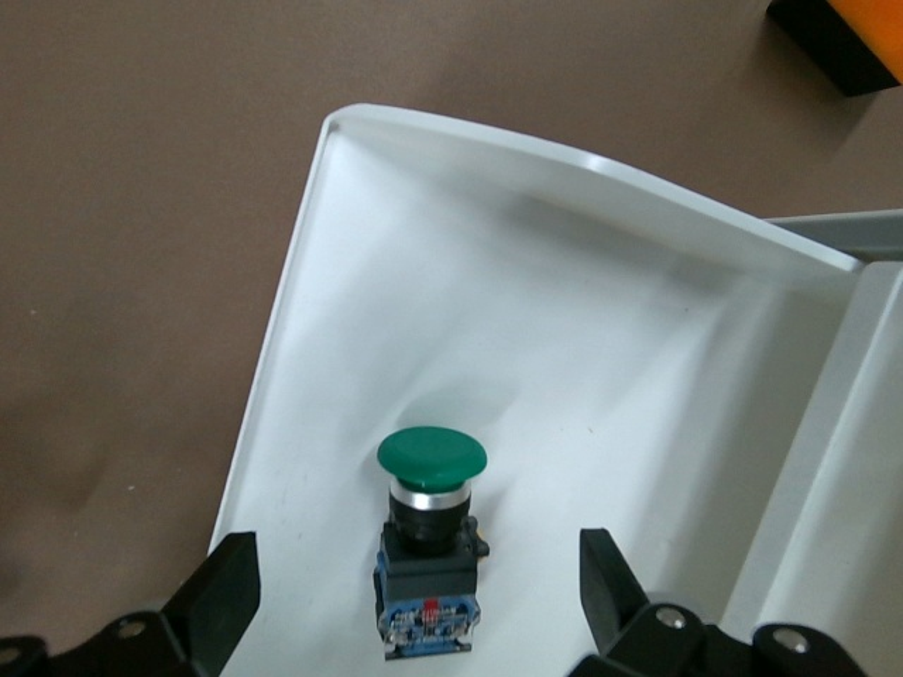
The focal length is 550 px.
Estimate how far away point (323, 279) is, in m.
0.190
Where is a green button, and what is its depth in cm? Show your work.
Location: (431, 459)
Opposite edges: (378, 459), (486, 459)
Apparent span = 486 - 378 = 108 px
Real span: about 3.7 cm
Distance from the camera = focal length * real span / apparent span = 550 * 3.7 / 108 = 18.8 cm
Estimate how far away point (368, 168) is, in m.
0.188
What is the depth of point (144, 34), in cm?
23.4
